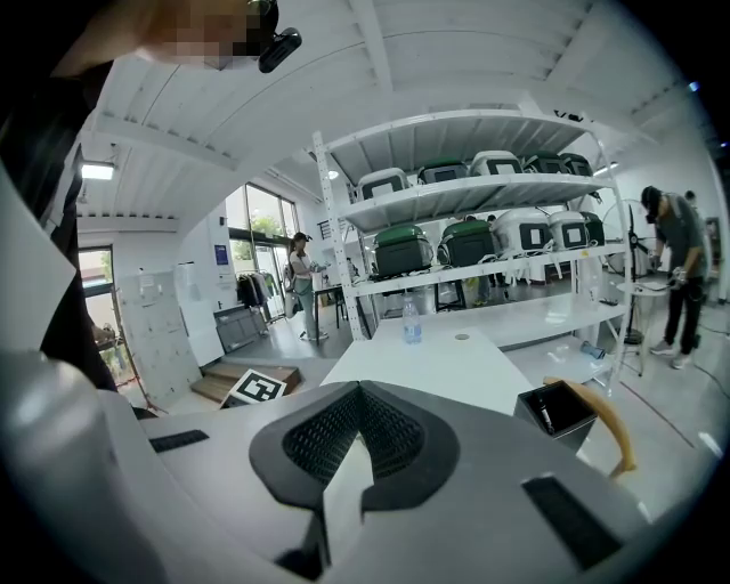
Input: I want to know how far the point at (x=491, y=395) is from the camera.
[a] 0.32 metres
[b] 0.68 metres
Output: a
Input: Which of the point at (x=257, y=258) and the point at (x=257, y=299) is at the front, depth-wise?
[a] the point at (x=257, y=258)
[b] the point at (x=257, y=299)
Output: b
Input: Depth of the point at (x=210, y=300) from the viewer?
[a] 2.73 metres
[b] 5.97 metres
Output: a
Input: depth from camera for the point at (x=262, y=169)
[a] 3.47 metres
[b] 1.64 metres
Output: b
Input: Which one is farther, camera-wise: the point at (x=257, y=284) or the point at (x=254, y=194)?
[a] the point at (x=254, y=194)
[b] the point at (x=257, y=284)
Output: a
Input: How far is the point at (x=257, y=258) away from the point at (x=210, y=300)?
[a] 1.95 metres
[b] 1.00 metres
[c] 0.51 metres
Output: a
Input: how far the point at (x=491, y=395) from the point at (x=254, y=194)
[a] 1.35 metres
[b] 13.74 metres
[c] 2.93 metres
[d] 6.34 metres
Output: d
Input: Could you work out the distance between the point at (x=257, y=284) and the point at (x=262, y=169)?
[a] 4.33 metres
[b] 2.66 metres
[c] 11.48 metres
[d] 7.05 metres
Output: b
